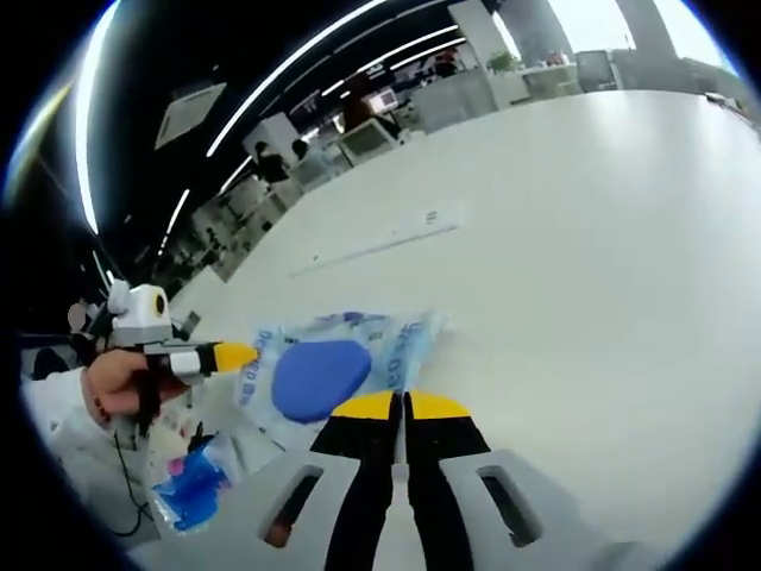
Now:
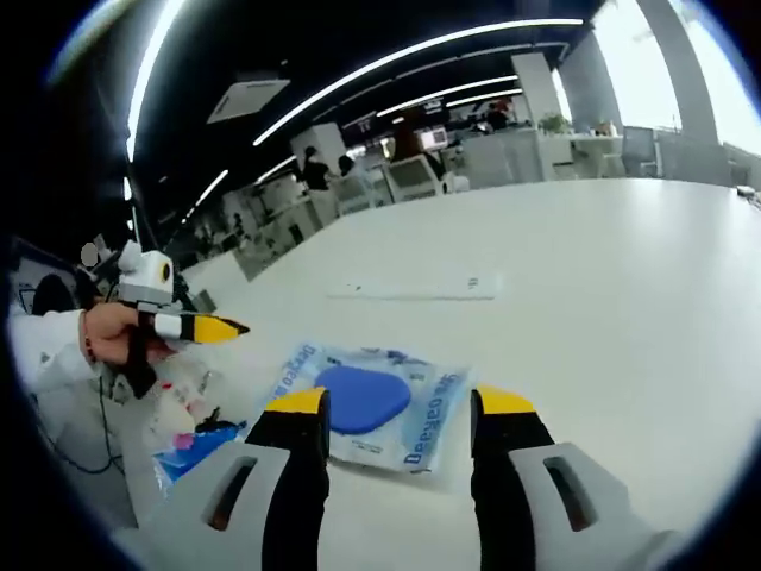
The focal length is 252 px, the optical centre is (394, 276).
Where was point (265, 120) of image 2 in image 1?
[212, 129]
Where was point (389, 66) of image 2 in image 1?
[325, 41]
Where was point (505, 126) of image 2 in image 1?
[454, 74]
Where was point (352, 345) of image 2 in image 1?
[309, 317]
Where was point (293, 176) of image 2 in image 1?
[254, 176]
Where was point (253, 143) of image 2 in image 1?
[206, 155]
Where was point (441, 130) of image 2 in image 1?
[389, 91]
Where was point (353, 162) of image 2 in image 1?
[308, 144]
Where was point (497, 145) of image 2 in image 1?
[447, 91]
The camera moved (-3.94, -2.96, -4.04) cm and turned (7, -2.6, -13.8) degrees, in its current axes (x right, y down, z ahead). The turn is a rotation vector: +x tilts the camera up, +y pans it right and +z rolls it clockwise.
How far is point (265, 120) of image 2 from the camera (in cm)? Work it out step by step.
Same point in image 1: (212, 129)
Lens distortion: too large to triangulate
Estimated depth ~ 362.1 cm
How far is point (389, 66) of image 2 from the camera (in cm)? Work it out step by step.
Same point in image 1: (325, 41)
Lens distortion: too large to triangulate
Estimated depth ~ 346.4 cm
